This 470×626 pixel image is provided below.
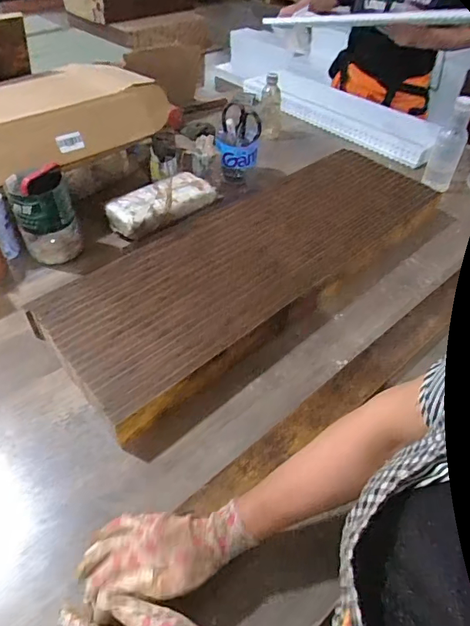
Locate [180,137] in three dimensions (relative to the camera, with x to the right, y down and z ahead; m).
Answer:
(-0.161, -0.514, 1.309)

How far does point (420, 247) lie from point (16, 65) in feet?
3.379

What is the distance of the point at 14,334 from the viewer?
758 millimetres

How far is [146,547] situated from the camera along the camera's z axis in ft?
1.451

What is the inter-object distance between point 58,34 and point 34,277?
214.6cm

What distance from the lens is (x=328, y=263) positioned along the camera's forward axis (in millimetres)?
841

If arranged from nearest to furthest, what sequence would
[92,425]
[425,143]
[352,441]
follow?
1. [352,441]
2. [92,425]
3. [425,143]

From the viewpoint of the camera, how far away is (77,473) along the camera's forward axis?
582 millimetres

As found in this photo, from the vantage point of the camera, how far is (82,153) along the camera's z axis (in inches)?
37.08

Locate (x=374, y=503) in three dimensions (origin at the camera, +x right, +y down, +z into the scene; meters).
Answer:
(0.098, 0.134, 0.314)

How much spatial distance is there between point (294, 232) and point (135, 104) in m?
0.474

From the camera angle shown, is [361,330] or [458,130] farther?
[458,130]

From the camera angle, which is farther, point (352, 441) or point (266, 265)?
point (266, 265)

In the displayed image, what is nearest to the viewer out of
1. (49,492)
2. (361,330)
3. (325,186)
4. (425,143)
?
(49,492)

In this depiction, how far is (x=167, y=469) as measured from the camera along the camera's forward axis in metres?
0.594

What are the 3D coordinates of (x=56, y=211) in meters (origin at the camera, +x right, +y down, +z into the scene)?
(-0.331, -0.189, 0.827)

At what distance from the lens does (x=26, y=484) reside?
0.567 meters

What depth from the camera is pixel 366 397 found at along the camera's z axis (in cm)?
65.6

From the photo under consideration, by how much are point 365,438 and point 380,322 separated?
0.393 meters

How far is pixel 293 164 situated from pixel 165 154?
1.581 ft

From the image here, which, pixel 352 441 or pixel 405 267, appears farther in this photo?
pixel 405 267

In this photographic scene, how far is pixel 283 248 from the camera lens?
86.0cm

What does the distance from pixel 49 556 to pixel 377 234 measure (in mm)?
784
